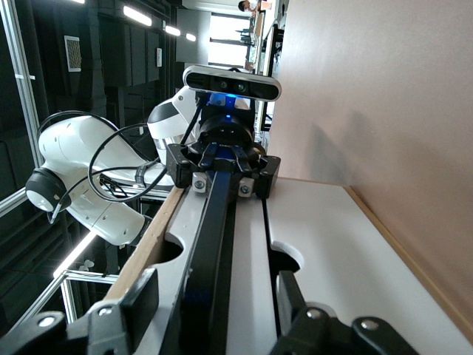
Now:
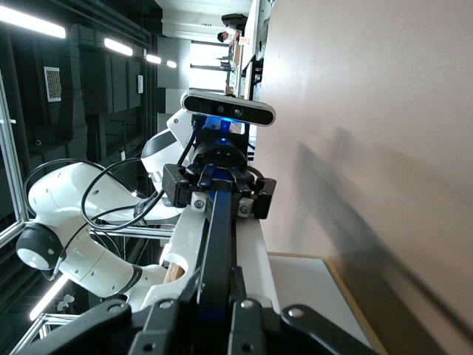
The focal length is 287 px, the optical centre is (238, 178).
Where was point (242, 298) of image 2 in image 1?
on the gripper
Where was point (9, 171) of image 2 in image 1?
[30, 128]
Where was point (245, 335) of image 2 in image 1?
on the gripper
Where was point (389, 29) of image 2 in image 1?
out of view
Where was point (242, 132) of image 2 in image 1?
moved
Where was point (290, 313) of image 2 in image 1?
on the gripper
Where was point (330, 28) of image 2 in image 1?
out of view
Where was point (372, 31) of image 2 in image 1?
out of view
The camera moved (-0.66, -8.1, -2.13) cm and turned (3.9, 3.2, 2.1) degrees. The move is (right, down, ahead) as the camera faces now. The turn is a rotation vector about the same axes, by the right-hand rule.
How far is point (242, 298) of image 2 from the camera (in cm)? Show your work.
Same point in image 1: it moves with the camera, so can't triangulate
Depth by eye ≈ 12.5 cm
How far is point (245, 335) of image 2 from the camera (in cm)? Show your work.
Same point in image 1: it moves with the camera, so can't triangulate
Depth by eye ≈ 9.3 cm
